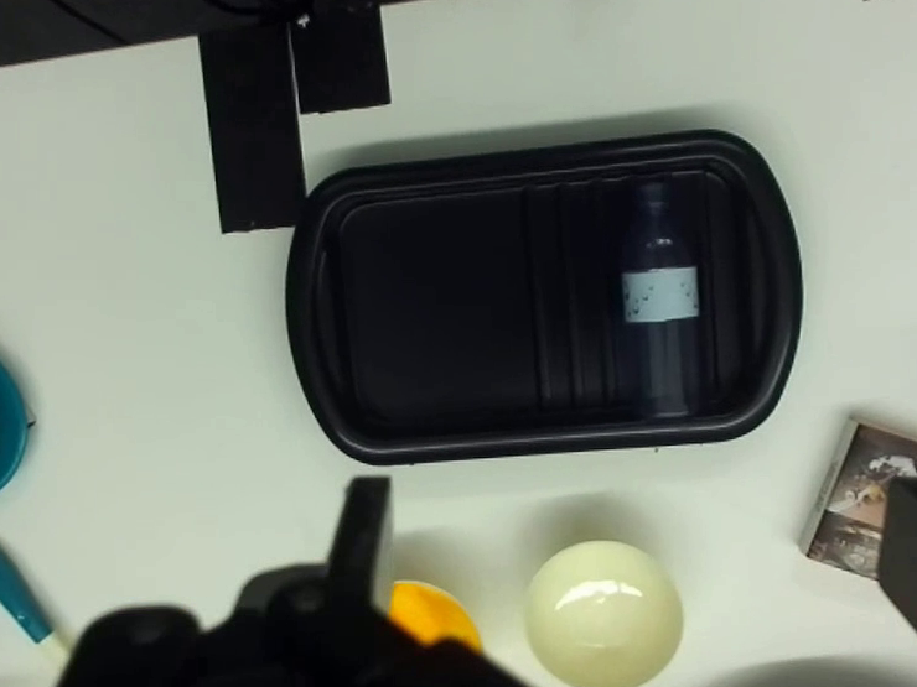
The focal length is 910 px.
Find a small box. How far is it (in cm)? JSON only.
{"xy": [856, 499], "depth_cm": 46.4}
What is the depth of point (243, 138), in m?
0.494
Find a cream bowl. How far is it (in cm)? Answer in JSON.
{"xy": [604, 618], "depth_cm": 48.4}
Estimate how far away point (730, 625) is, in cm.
49.6
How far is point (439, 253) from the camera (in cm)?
48.9
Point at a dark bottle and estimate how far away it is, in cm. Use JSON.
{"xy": [659, 296], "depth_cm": 44.1}
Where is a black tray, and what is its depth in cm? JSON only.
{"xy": [441, 313], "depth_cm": 49.3}
